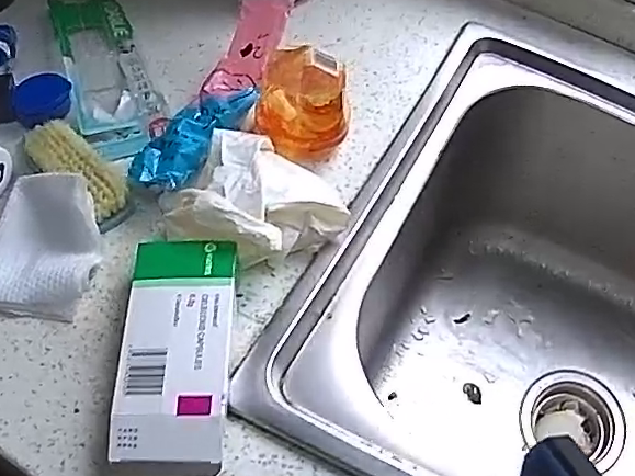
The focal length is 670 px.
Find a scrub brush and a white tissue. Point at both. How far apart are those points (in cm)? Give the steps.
Scrub brush: at (56, 147), depth ≈ 40.2 cm
White tissue: at (37, 265), depth ≈ 36.8 cm
Offset across the image ≈ 7.3 cm
Depth offset = 40.2 − 36.8 = 3.4 cm
Straight-line distance = √(offset across the image² + depth offset²) = √(7.3² + 3.4²) = 8.1 cm
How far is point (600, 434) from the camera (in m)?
0.501
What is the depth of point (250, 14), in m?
0.471
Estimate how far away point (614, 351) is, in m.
0.536
